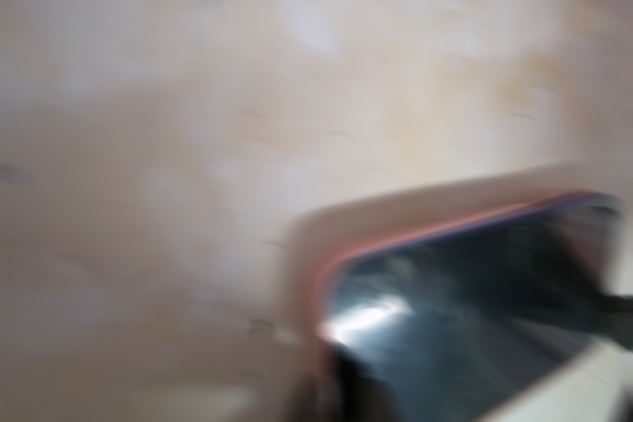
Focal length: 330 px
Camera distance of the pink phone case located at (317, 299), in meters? 0.088
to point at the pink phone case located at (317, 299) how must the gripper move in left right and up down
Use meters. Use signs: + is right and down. (-0.006, -0.029)
